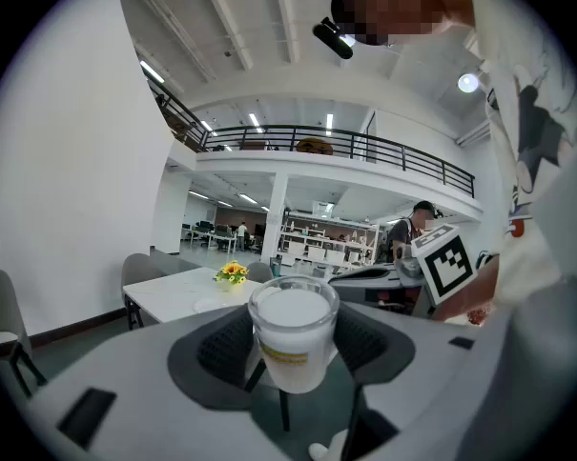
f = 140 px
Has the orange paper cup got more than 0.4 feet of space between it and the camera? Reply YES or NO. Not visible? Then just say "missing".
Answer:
missing
How far from the camera would you say point (x=252, y=139) is?
Answer:
10.6 feet
Checking: how far is the cup seen at (x=293, y=332) from point (x=257, y=163)? Not visible? Then just say "missing".
Answer:
10.8 feet
